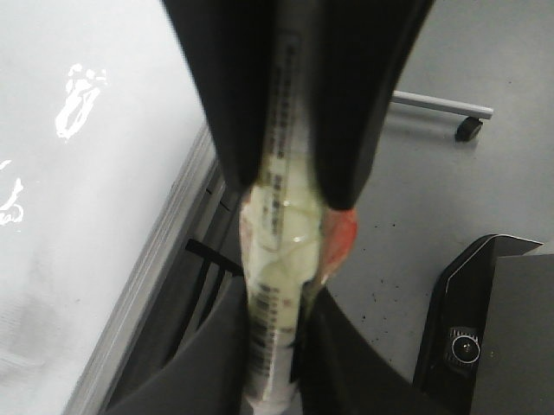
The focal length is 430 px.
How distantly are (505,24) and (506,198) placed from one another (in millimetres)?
514

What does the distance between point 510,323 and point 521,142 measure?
1.873 feet

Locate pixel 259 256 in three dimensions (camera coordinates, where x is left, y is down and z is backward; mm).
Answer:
(4, 14, -91)

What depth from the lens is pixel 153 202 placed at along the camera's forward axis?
28.5 centimetres

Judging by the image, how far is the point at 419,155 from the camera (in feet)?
3.720

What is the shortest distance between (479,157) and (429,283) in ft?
1.151

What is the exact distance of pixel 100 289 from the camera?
266mm

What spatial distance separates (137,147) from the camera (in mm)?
281

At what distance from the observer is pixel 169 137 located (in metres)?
0.293

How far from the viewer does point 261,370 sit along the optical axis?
97mm

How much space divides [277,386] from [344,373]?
3.0 cm

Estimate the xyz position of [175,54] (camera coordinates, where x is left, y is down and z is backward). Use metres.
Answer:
(0.071, -0.094, -0.297)

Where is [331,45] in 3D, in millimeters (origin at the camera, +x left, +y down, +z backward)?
(-8, -22, -64)

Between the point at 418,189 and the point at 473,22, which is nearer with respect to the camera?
the point at 418,189

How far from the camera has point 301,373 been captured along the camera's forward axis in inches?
3.94

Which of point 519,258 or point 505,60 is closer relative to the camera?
point 519,258

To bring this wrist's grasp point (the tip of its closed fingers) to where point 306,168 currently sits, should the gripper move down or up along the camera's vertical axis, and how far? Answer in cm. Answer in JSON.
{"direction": "up", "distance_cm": 3.7}

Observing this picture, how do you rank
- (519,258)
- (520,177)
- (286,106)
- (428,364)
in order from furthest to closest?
(520,177), (428,364), (519,258), (286,106)

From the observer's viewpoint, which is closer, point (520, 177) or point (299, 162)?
point (299, 162)

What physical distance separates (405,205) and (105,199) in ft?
3.070

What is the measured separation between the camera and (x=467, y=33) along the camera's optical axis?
121.8 cm

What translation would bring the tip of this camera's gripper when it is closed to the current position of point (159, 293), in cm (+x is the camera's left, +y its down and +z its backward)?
(8.0, 3.8, -17.7)

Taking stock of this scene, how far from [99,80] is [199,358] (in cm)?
23.7

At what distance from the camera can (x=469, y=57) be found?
3.919ft

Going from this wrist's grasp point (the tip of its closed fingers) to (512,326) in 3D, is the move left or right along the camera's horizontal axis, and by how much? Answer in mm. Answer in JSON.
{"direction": "right", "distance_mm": 378}

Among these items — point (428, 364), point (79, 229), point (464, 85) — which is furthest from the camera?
point (464, 85)

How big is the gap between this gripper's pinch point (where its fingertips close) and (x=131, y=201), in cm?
18.8
